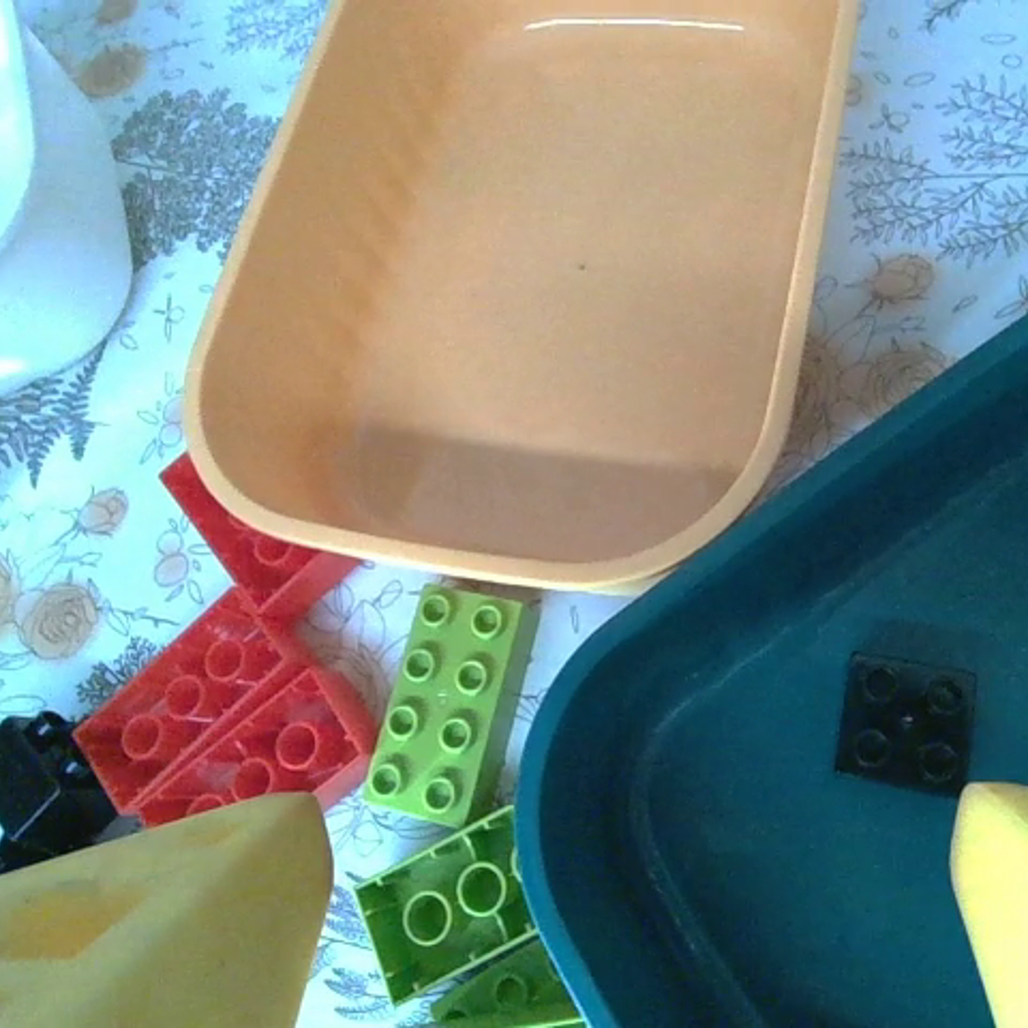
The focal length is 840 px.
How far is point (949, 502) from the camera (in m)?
0.239
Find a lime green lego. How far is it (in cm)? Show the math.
Pixel: (450, 707)
Edges: (422, 817), (481, 596)
Size in the image = √((481 − 422)² + (817 − 596)²) = 229 px
Actual size ≈ 6.2 cm
Depth = focal length × actual size / size in the image = 840 × 6.2 / 229 = 22.7 cm
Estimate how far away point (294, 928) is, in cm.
8.5
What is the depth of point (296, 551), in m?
0.254
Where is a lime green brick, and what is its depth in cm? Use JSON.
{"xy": [519, 990], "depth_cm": 21.3}
